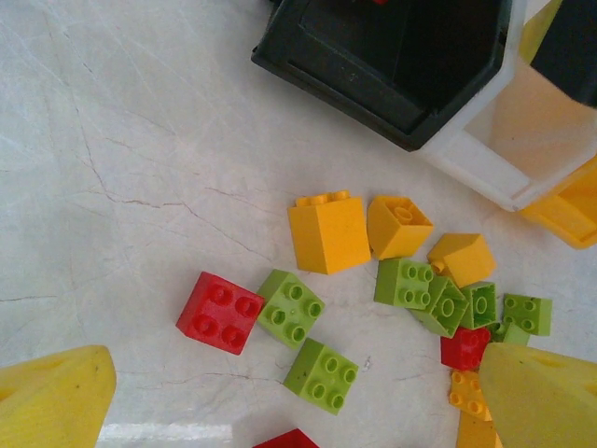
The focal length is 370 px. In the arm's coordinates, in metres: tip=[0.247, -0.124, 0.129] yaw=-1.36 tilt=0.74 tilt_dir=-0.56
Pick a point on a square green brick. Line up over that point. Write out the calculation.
Square green brick: pixel (322, 375)
Where the gripper would land: (181, 306)
Gap right in the picture ≈ 0.077 m
Gap up in the picture ≈ -0.045 m
Picture right, in the arm's axes = (cos(yaw), sin(yaw)) = (cos(-1.36), sin(-1.36)) = (0.209, -0.978)
Picture up, in the arm's axes = (-sin(yaw), cos(yaw)) = (0.978, 0.209)
Move = gap right · picture right + gap up · picture up = 0.077 · (0.209, -0.978) + (-0.045) · (0.978, 0.209) = (-0.028, -0.085) m
Target = tip + move = (0.247, -0.124) + (-0.028, -0.085) = (0.219, -0.209) m
Length of the move = √((-0.028)² + (-0.085)²) = 0.089 m
Lined up before the move (within 0.02 m)? 0.089 ≥ 0.02, so no
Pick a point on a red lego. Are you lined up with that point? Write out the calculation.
Red lego: pixel (220, 313)
Where the gripper would land: (181, 306)
Gap right in the picture ≈ 0.016 m
Gap up in the picture ≈ -0.003 m
Picture right, in the arm's axes = (cos(yaw), sin(yaw)) = (cos(-1.36), sin(-1.36)) = (0.209, -0.978)
Picture up, in the arm's axes = (-sin(yaw), cos(yaw)) = (0.978, 0.209)
Move = gap right · picture right + gap up · picture up = 0.016 · (0.209, -0.978) + (-0.003) · (0.978, 0.209) = (0.000, -0.016) m
Target = tip + move = (0.247, -0.124) + (0.000, -0.016) = (0.247, -0.140) m
Length of the move = √(0.000² + (-0.016)²) = 0.016 m
Lined up (within 0.02 m)? 0.016 < 0.02, so yes
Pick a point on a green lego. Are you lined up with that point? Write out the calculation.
Green lego: pixel (403, 279)
Where the gripper would land: (181, 306)
Gap right in the picture ≈ 0.141 m
Gap up in the picture ≈ 0.006 m
Picture right, in the arm's axes = (cos(yaw), sin(yaw)) = (cos(-1.36), sin(-1.36)) = (0.209, -0.978)
Picture up, in the arm's axes = (-sin(yaw), cos(yaw)) = (0.978, 0.209)
Move = gap right · picture right + gap up · picture up = 0.141 · (0.209, -0.978) + 0.006 · (0.978, 0.209) = (0.035, -0.137) m
Target = tip + move = (0.247, -0.124) + (0.035, -0.137) = (0.282, -0.261) m
Length of the move = √(0.035² + (-0.137)²) = 0.141 m
Lined up (within 0.02 m)? 0.141 ≥ 0.02, so no
